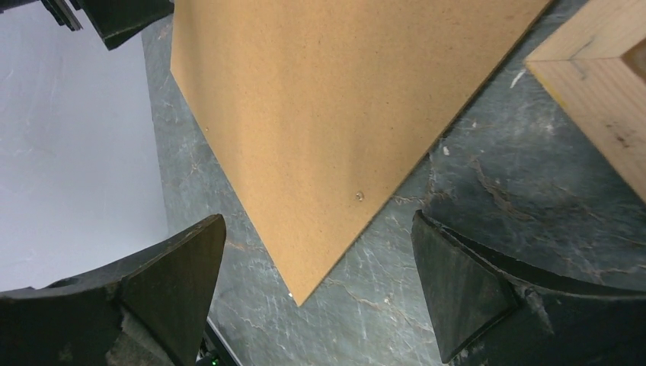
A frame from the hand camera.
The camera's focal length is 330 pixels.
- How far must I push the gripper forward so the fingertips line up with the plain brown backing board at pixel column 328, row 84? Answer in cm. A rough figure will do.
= 8
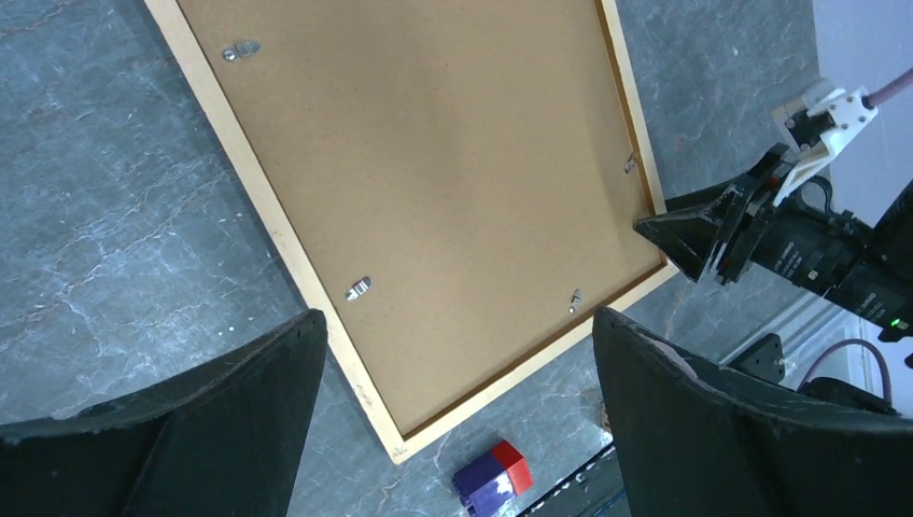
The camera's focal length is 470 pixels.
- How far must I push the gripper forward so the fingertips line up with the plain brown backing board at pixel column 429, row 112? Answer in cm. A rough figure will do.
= 23
